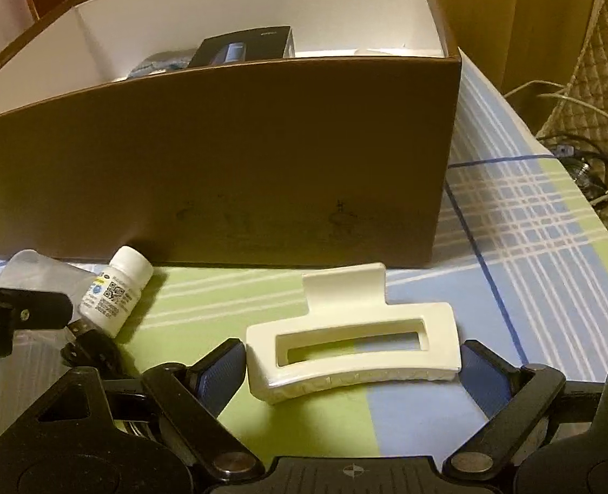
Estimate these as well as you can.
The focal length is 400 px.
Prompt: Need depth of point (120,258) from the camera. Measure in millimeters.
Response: 209 mm from the camera.

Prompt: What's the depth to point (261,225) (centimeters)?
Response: The depth is 18.9 cm.

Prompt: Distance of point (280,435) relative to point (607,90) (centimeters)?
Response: They're about 74.4 cm apart.

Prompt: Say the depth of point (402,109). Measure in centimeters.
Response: The camera is 12.7 cm from point (402,109).

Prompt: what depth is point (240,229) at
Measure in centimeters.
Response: I'd estimate 19.2 cm.

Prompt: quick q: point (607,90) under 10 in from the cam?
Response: no

